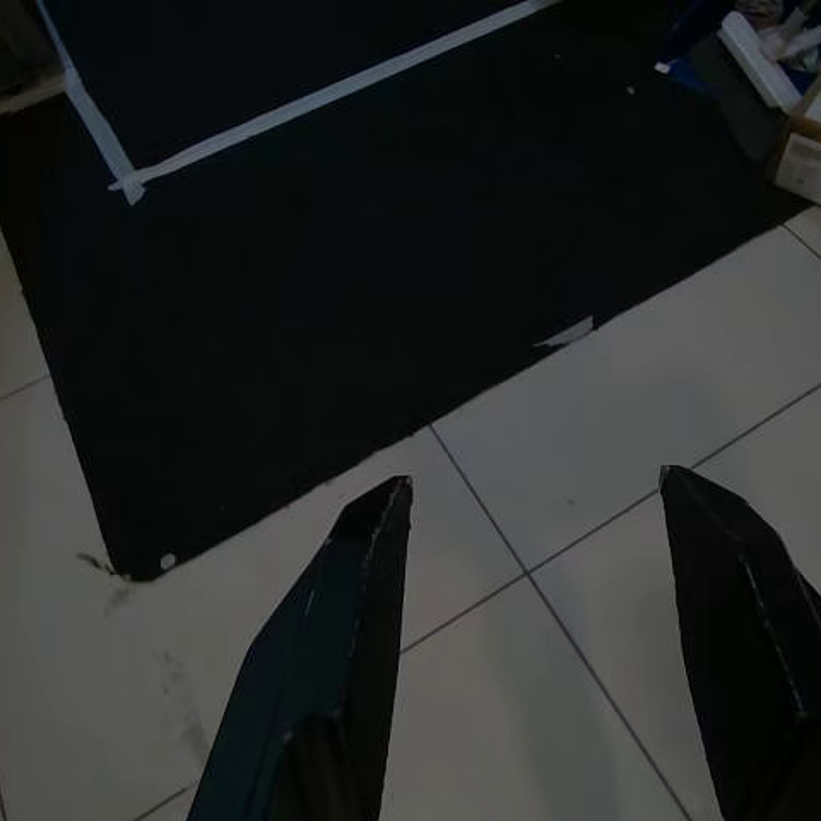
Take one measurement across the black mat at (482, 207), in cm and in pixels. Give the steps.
Actual size ≈ 100.9 cm
Edge pixels: (44, 357), (723, 126)
Size in pixels = √((723 − 44)² + (357 − 126)²) = 717 px
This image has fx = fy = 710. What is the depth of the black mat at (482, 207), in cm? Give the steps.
Distance = focal length × actual size / size in pixels = 710 × 100.9 / 717 = 99.9 cm
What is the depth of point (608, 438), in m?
0.823
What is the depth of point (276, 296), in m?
0.950
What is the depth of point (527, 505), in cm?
79.1
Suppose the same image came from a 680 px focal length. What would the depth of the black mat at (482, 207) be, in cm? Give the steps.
Distance = focal length × actual size / size in pixels = 680 × 100.9 / 717 = 95.7 cm
